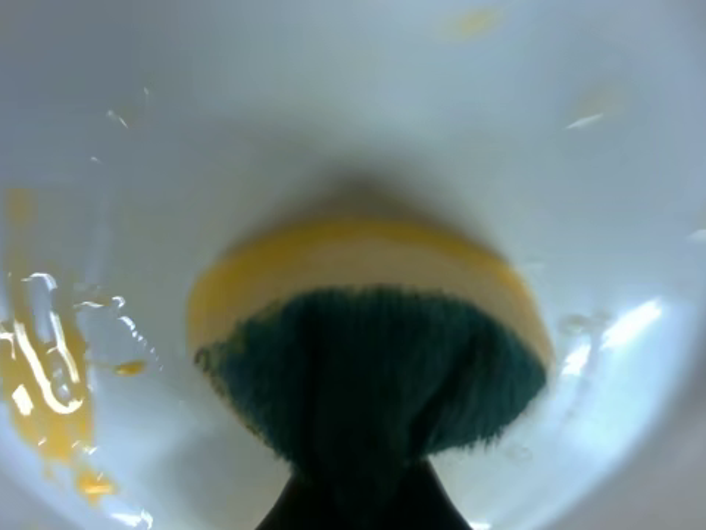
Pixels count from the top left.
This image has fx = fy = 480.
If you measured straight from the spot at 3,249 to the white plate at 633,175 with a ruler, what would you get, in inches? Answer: 4.3 in
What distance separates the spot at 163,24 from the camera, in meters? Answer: Around 0.070 m.
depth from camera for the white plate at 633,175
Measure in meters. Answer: The camera is 0.081 m from the white plate at 633,175.
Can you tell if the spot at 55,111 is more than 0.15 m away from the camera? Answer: No.
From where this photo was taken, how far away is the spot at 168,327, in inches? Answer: Approximately 3.5 in.
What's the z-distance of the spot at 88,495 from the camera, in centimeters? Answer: I'd say 10.4 cm.
